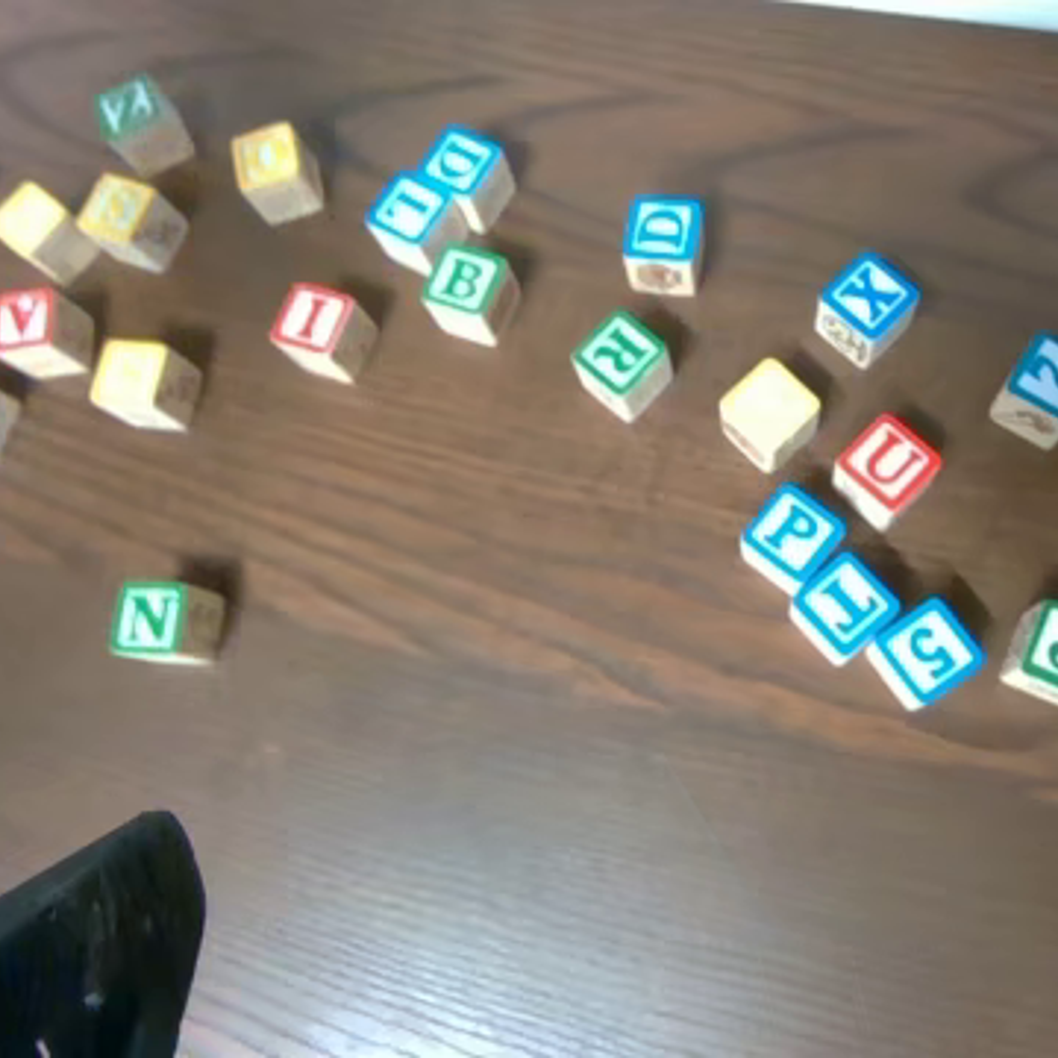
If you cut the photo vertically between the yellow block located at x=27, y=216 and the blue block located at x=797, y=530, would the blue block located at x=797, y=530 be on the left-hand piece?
No.

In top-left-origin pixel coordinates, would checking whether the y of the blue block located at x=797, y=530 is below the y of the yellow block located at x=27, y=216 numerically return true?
No.

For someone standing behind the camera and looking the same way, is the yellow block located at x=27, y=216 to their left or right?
Left.

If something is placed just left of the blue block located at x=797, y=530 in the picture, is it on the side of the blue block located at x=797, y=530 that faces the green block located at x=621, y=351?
Yes.

